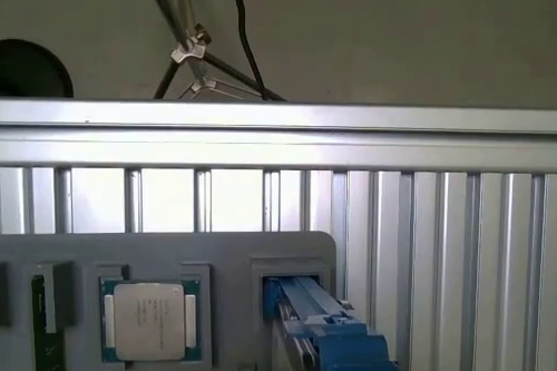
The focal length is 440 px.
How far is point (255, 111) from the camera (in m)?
0.254
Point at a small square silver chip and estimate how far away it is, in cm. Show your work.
Location: (148, 308)
Edge pixels: (149, 283), (149, 360)
Apparent size = 360 - 283 = 77 px
Real size ≈ 4.2 cm
Distance = focal length · real size / apparent size = 440 · 4.2 / 77 = 24.0 cm
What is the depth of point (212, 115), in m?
0.253
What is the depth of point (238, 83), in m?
0.954
